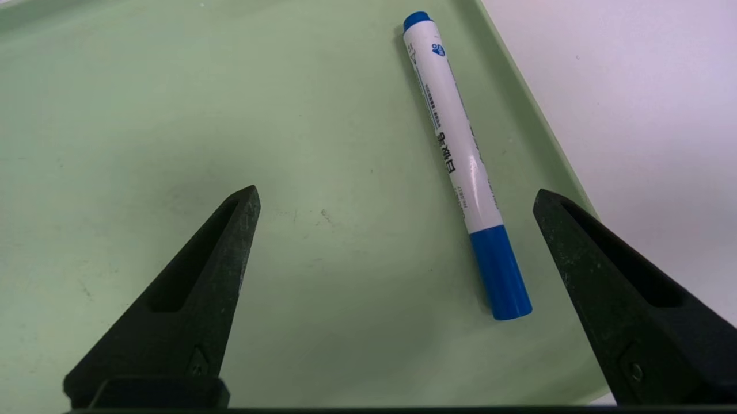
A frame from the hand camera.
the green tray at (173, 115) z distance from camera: 180 millimetres
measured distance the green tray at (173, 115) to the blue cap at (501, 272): 169 millimetres
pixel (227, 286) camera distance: 94 millimetres
